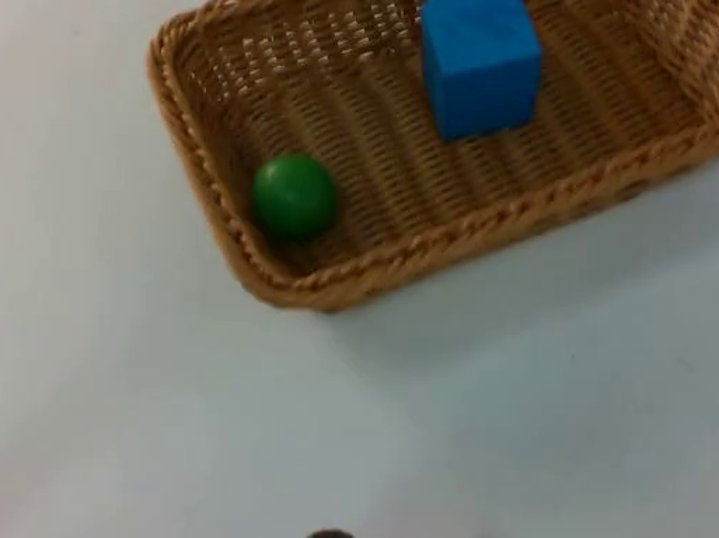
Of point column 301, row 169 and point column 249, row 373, point column 301, row 169 is higher.
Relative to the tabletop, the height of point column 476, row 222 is 0.067m.
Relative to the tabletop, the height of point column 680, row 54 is 0.023m.
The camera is 0.404m above the tabletop.
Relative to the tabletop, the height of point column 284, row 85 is 0.018m.
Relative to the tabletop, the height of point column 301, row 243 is 0.018m.
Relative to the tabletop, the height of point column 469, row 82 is 0.058m.
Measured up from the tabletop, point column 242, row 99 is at 0.018m.
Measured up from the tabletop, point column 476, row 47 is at 0.069m.
